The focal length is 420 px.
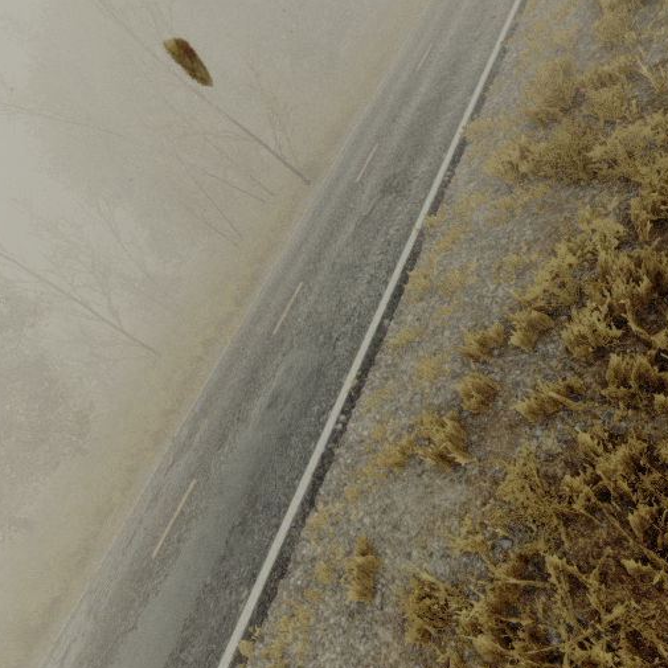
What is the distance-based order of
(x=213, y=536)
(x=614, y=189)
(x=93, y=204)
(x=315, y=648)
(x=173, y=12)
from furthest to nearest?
(x=173, y=12) → (x=93, y=204) → (x=213, y=536) → (x=614, y=189) → (x=315, y=648)

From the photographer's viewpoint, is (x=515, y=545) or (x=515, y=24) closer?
(x=515, y=545)

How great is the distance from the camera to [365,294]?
7479 mm

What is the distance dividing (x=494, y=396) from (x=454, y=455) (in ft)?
2.74

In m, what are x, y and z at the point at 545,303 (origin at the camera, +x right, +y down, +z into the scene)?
(2.14, -0.31, 4.34)

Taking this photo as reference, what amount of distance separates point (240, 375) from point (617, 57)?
28.5 feet

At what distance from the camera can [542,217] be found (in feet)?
17.5

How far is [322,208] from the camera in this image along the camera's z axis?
13.0 m

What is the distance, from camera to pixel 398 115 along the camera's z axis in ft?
39.6

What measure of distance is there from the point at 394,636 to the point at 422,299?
13.7 ft

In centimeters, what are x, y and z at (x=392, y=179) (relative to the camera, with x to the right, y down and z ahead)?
(132, -353, 961)

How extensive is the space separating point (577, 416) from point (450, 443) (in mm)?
1113

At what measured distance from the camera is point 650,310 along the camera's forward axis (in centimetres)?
373

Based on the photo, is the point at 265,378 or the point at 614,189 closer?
the point at 614,189

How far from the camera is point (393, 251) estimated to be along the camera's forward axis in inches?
300

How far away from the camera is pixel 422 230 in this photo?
24.1ft

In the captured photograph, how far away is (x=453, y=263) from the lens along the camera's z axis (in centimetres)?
629

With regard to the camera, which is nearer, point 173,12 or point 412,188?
point 412,188

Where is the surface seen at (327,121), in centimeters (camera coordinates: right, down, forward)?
(-36, -1106, 2172)

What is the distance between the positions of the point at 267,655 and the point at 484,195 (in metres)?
6.79

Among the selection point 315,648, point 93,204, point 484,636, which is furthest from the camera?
point 93,204

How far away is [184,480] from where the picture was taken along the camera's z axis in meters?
8.91

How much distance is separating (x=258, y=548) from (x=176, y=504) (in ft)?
11.7
